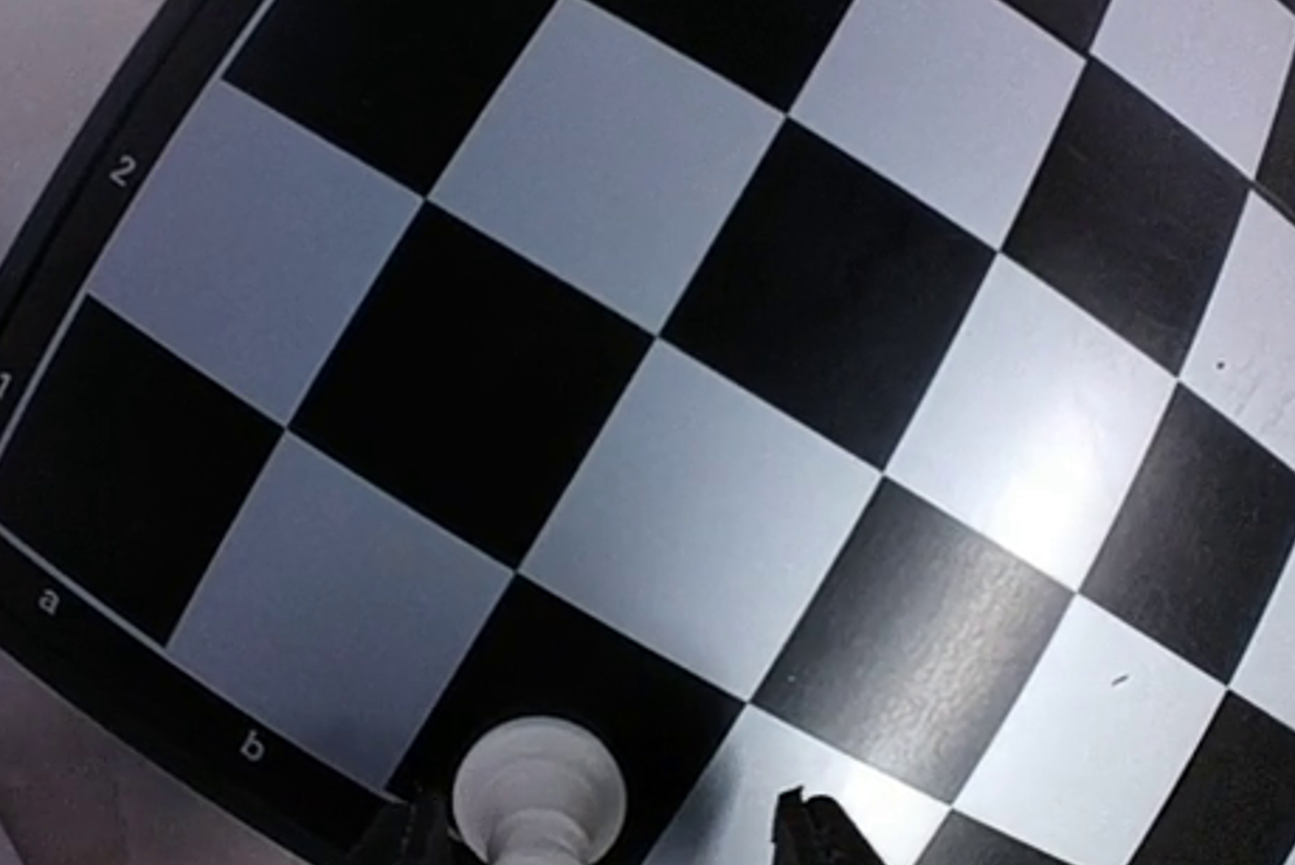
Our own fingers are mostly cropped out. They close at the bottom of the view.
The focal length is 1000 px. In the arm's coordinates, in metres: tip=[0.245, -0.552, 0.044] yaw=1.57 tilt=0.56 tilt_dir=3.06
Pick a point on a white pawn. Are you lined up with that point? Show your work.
White pawn: pixel (541, 787)
Where the gripper would land: (609, 843)
Gap right in the picture ≈ -0.007 m
Gap up in the picture ≈ 0.005 m
Picture right, in the arm's axes = (cos(yaw), sin(yaw)) = (cos(1.57), sin(1.57)) = (0.001, 1.000)
Picture up, in the arm's axes = (-sin(yaw), cos(yaw)) = (-1.000, 0.001)
Move = gap right × picture right + gap up × picture up = -0.007 × (0.001, 1.000) + 0.005 × (-1.000, 0.001) = (-0.005, -0.007) m
Target = tip + move = (0.245, -0.552) + (-0.005, -0.007) = (0.240, -0.559) m
Distance to move = √((-0.005)² + (-0.007)²) = 0.009 m
Lined up (within 0.02 m)? 0.009 < 0.02, so yes
